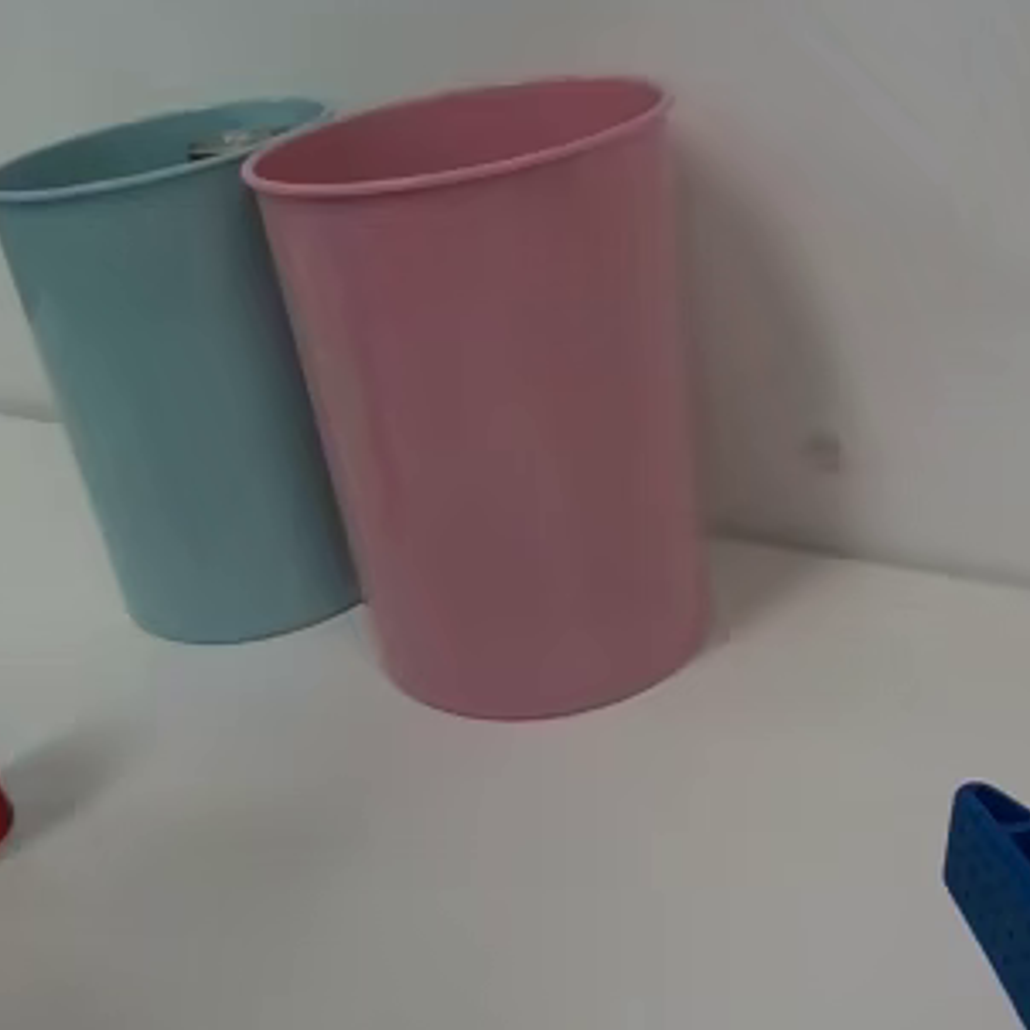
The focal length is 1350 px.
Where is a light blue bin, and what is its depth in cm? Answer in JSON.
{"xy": [158, 318], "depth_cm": 56.0}
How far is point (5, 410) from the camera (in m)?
1.006
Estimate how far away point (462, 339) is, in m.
0.467
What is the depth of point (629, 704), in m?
0.533
